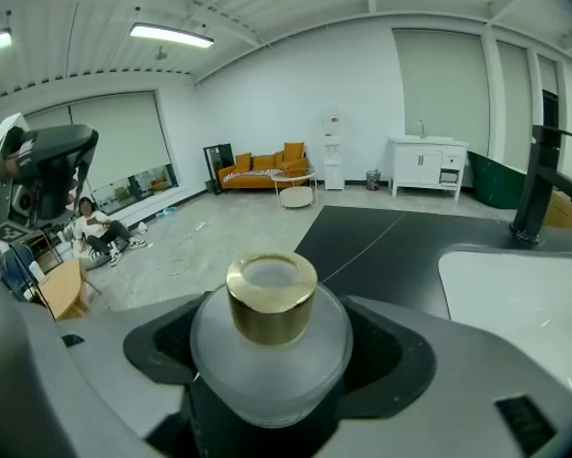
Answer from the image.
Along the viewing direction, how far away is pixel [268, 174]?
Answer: approximately 2.75 m
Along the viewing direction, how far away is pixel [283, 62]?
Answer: approximately 2.05 m
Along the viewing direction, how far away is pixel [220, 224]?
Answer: approximately 2.14 m
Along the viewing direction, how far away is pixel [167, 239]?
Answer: approximately 1.95 m
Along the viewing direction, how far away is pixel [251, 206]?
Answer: approximately 2.52 m
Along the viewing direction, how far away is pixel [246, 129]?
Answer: approximately 3.00 m
